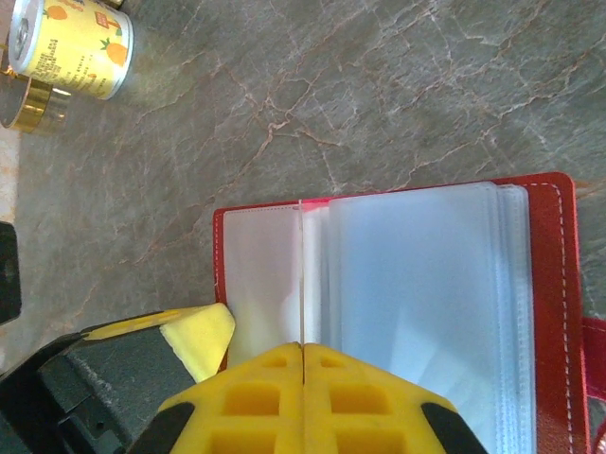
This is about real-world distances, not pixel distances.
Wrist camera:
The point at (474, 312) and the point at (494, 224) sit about 2.7 cm from each other.
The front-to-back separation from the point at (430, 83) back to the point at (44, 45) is 11.7 cm.
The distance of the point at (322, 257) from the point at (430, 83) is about 7.9 cm.
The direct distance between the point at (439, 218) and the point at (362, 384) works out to 6.4 cm.
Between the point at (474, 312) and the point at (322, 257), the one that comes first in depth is the point at (474, 312).
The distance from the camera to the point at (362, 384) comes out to 7.1 cm.
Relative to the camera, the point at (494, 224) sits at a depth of 10.7 cm.
